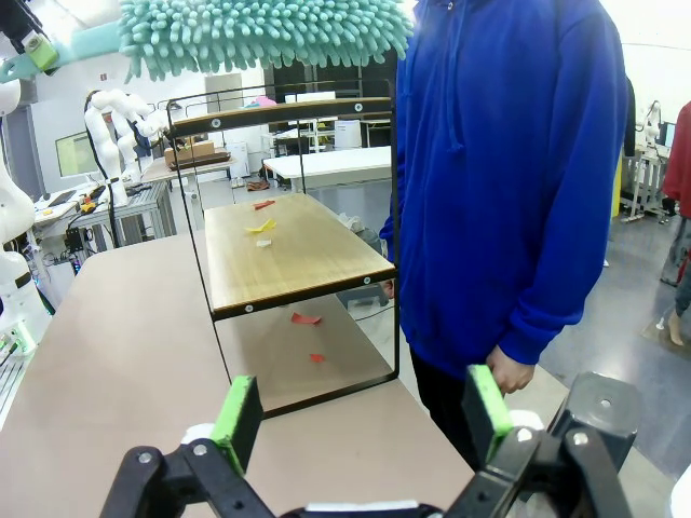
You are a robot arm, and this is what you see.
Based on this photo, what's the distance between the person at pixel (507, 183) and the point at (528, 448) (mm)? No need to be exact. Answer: about 389 millimetres
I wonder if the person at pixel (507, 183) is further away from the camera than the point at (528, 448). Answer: yes
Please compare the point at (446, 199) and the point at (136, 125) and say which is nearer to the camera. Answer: the point at (446, 199)
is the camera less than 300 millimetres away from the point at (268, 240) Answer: no
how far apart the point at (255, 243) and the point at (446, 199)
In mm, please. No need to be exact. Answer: about 265 millimetres
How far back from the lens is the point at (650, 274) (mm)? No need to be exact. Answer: about 2258 millimetres
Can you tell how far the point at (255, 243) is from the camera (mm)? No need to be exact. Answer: about 526 millimetres
